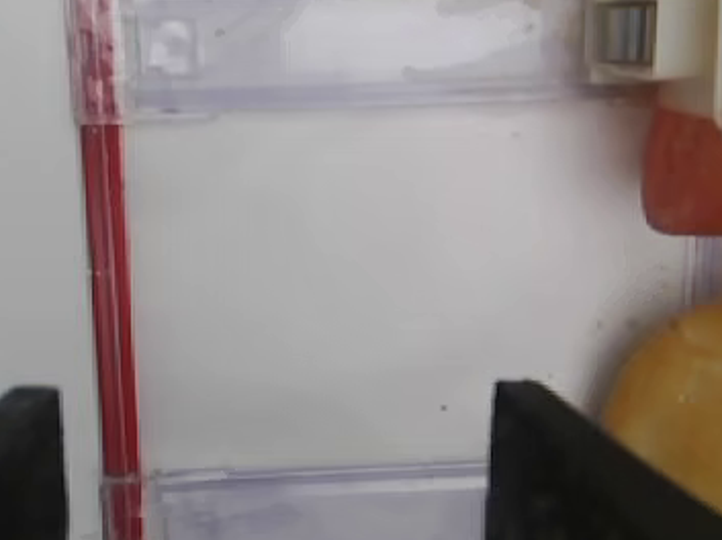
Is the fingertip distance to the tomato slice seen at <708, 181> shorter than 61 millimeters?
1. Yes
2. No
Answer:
2
